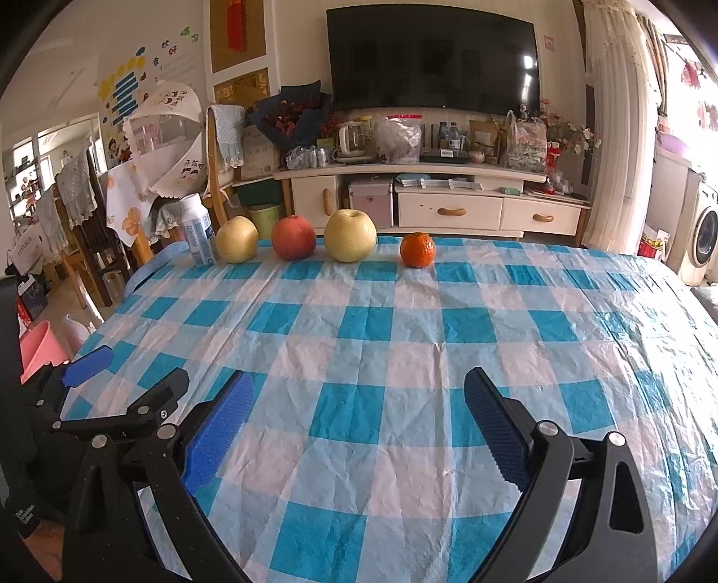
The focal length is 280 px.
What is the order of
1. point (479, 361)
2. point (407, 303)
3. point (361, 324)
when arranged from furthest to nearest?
point (407, 303) → point (361, 324) → point (479, 361)

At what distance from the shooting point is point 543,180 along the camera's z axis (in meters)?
1.147

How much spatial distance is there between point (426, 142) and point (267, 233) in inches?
42.64

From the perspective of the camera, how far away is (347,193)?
4.655 ft

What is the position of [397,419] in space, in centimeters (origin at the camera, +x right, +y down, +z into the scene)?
(2.8, 9.8, 20.4)

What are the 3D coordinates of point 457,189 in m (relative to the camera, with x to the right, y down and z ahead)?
(0.491, -0.550, 1.277)

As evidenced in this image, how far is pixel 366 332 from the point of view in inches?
11.53

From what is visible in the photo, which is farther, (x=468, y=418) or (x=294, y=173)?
(x=294, y=173)

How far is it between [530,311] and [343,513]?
0.972 ft

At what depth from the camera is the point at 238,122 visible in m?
1.247

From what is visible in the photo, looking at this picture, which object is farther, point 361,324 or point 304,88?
point 304,88

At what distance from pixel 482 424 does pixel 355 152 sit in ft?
4.675

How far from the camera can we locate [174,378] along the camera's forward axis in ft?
0.441

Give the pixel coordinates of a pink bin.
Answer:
(38, 348)

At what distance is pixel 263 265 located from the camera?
0.437 meters

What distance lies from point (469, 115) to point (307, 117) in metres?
0.904

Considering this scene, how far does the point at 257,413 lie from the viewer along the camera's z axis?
21.3 cm

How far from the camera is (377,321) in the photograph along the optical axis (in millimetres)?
304
